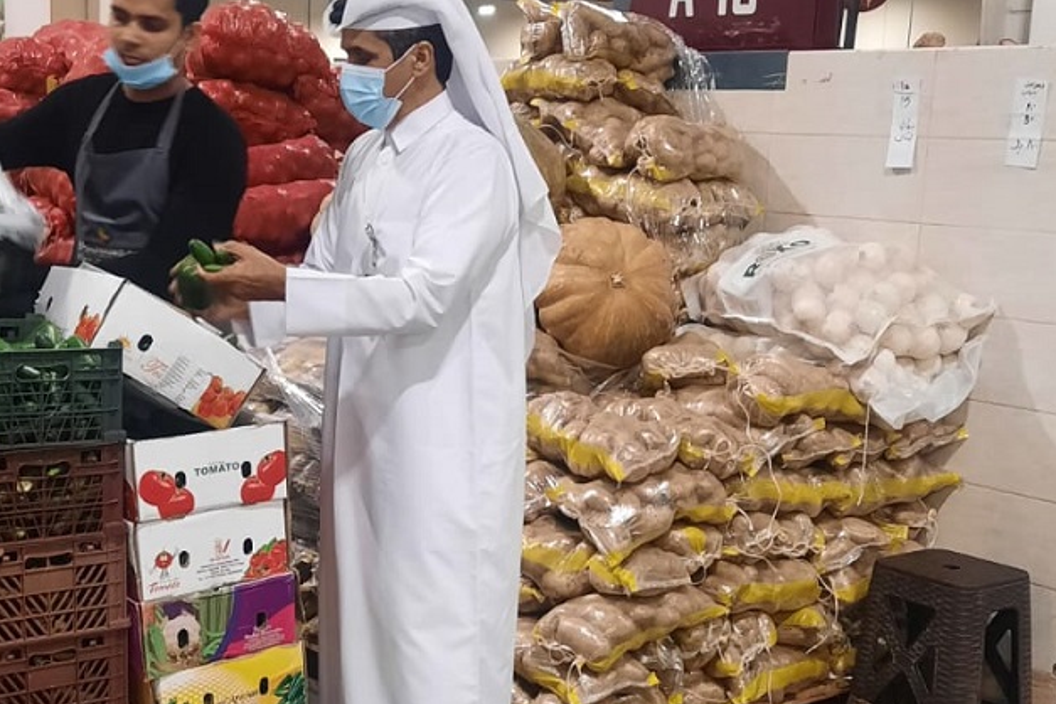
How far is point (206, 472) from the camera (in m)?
2.402
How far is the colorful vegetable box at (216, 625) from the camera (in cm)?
243.8
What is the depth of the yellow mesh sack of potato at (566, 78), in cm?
407.4
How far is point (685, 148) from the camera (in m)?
3.945
